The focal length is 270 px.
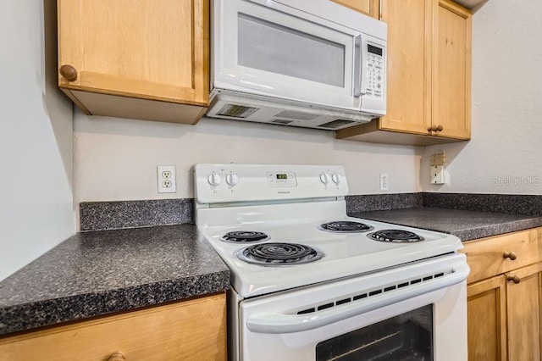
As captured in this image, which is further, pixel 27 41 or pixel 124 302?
pixel 27 41

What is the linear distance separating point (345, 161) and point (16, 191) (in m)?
1.40

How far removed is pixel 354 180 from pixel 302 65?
791 mm

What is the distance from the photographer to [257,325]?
542 mm

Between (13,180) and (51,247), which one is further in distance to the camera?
(51,247)

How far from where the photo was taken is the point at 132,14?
2.66ft

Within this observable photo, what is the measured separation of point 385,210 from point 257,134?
0.93 m

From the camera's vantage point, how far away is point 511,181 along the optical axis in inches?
55.2

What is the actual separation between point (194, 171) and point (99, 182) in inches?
14.0

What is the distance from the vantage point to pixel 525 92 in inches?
53.3

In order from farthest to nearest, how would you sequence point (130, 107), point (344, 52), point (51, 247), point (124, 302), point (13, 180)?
point (344, 52), point (130, 107), point (51, 247), point (13, 180), point (124, 302)

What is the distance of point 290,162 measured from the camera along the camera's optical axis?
141cm

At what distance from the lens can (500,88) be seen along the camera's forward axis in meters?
1.45

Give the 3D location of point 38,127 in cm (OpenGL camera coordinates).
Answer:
(-61, 14, -70)

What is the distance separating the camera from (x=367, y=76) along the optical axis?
1141 millimetres

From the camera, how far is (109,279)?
1.73ft

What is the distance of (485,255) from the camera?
1051 mm

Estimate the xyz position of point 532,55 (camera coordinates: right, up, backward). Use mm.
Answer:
(1309, 626, -1333)

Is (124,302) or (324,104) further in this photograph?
(324,104)

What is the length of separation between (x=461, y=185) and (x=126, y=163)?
6.00 ft

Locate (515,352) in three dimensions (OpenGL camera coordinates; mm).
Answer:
(1039, -730, -1132)

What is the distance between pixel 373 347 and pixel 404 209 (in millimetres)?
1110

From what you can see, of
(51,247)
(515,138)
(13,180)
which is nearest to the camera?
(13,180)
